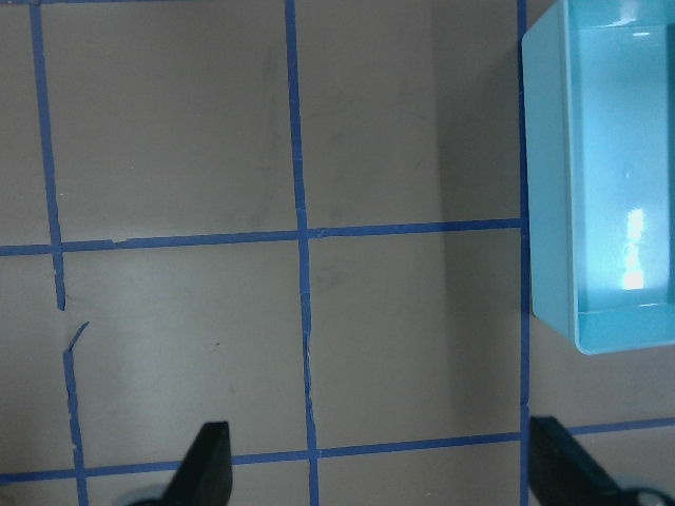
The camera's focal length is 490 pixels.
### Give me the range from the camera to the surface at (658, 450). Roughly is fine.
22 inches.

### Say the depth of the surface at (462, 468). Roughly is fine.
22 inches.

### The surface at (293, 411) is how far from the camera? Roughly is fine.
21 inches.

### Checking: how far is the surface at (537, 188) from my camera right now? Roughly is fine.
20 inches.

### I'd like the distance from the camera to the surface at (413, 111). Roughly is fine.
20 inches.

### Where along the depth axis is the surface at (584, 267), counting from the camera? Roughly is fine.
21 inches.

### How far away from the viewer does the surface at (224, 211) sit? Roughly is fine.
20 inches.

